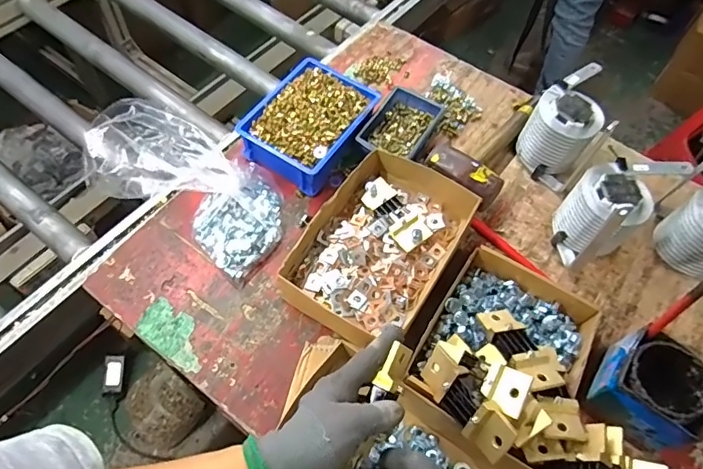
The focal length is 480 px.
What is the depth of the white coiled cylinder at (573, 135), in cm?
77.4
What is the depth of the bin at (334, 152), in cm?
77.7
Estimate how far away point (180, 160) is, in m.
0.663
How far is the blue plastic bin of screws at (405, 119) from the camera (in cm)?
79.7
